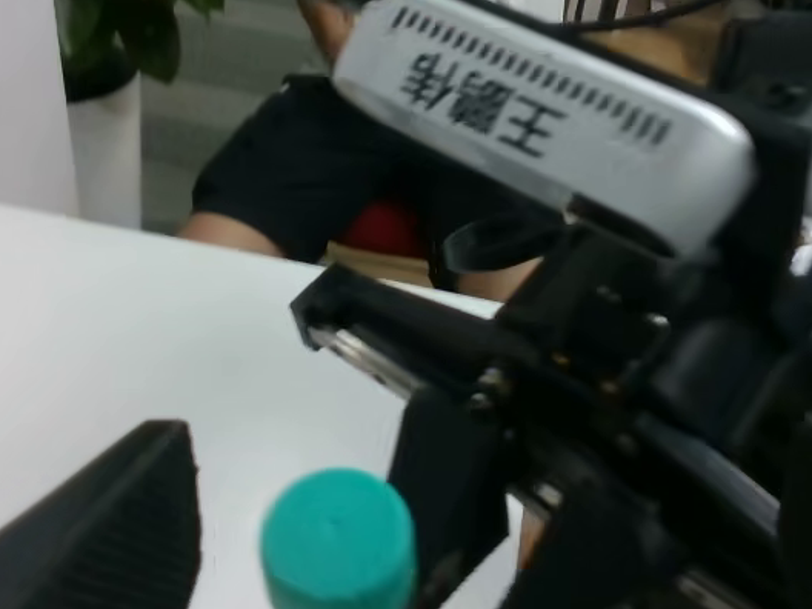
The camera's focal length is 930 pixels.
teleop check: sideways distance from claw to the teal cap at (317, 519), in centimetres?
2.2 centimetres to the left.
